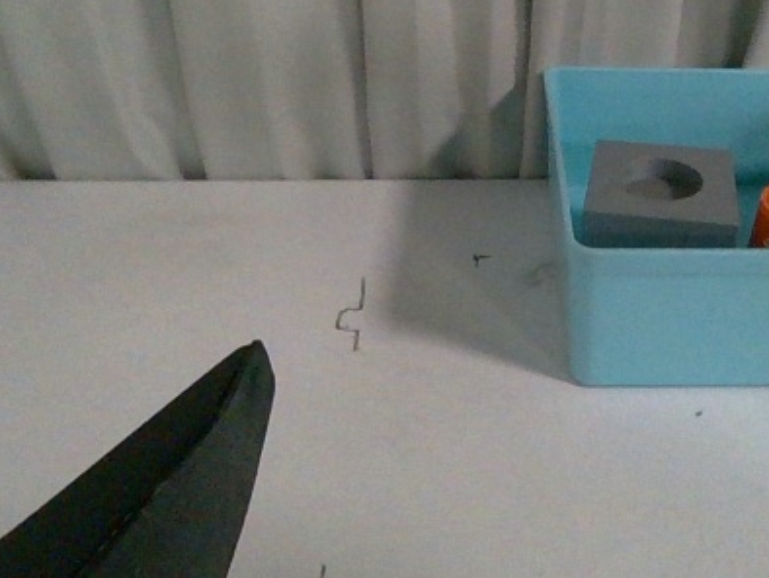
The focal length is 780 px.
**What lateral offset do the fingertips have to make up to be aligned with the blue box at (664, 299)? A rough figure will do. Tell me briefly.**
About 3 inches to the right.

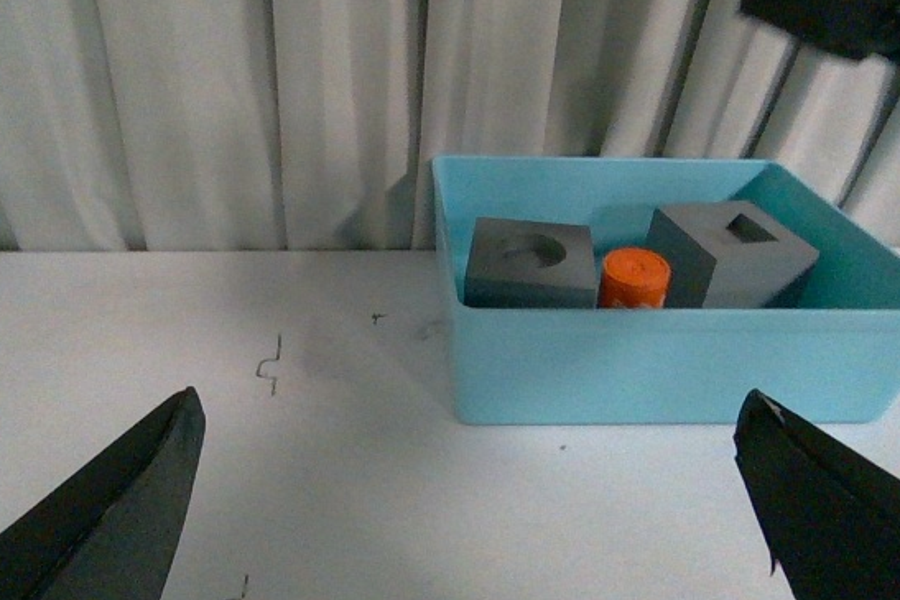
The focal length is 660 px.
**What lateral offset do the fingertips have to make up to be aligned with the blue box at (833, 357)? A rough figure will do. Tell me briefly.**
About 10 inches to the right.

